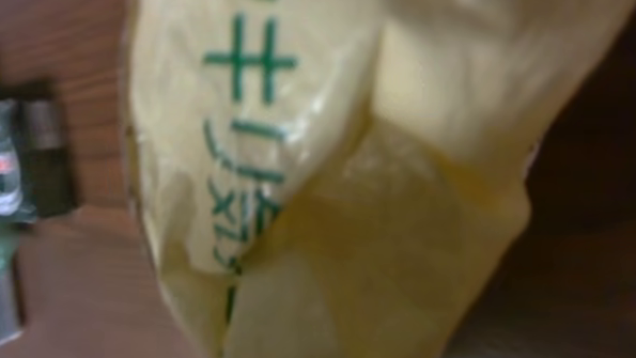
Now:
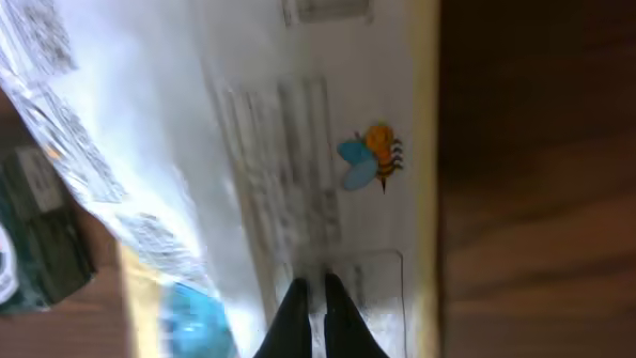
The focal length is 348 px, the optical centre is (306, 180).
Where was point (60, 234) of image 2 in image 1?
[53, 168]
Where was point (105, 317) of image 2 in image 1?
[86, 244]
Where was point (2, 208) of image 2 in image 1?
[12, 141]
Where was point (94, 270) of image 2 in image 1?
[80, 204]
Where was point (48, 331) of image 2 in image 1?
[57, 252]
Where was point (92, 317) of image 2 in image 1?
[79, 243]
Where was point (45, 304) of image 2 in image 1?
[34, 217]
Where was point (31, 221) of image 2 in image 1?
[31, 154]
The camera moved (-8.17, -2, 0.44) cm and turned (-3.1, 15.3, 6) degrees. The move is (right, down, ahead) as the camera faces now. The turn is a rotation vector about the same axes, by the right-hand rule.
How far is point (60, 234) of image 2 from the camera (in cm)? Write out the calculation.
In image 1: (53, 168)
Lens distortion: small
Corrected for the turn = (53, 168) rotated by (3.1, -15.3, -6) degrees = (-130, 183)
Disparity in x = -130 - 60 = -190 px
Pixels from centre = -130 - 306 = -436 px
Depth = (focal length * move right - pixels from centre * move ahead) / disparity = (348 * (-8.17) - (-436) * 0.44) / (-190) = (-2843.16 - (-191.84)) / (-190) = -2651.32 / (-190) = 14.0 cm
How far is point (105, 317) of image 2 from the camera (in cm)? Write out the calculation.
In image 1: (86, 244)
Lens distortion: small
Corrected for the turn = (86, 244) rotated by (3.1, -15.3, -6) degrees = (-61, 271)
Disparity in x = -61 - 105 = -166 px
Pixels from centre = -61 - 306 = -367 px
Depth = (focal length * move right - pixels from centre * move ahead) / disparity = (348 * (-8.17) - (-367) * 0.44) / (-166) = (-2843.16 - (-161.48)) / (-166) = -2681.68 / (-166) = 16.2 cm
